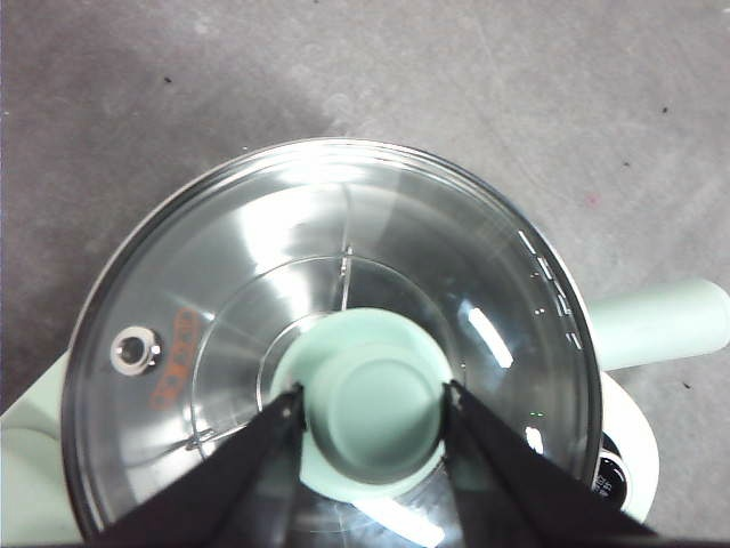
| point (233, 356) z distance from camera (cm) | 17.0 |
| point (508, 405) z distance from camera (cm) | 17.5 |
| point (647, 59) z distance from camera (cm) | 36.0 |
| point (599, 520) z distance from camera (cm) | 7.0 |
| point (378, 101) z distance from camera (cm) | 32.3 |
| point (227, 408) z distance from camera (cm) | 17.0 |
